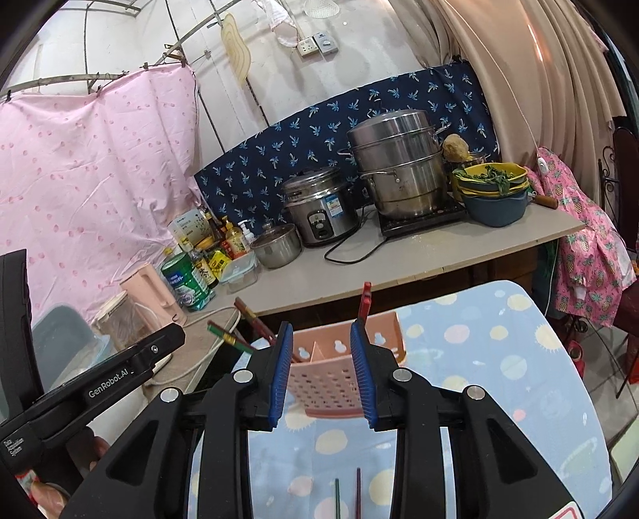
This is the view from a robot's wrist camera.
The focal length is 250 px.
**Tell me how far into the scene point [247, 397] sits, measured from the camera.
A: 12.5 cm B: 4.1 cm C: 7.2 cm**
C: 7.2 cm

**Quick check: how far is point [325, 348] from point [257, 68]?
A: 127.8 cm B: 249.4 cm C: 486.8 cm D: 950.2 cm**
A: 127.8 cm

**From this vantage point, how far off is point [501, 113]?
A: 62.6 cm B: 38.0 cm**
A: 62.6 cm

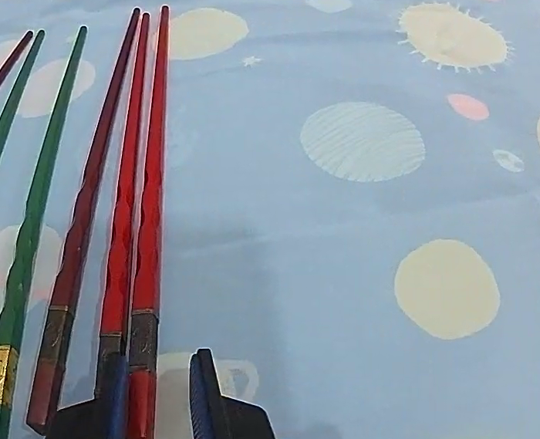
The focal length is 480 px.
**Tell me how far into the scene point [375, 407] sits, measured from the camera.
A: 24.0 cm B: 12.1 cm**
B: 12.1 cm

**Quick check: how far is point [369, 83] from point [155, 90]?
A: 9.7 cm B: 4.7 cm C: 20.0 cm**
A: 9.7 cm

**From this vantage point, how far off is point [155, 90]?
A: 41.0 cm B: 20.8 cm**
B: 20.8 cm

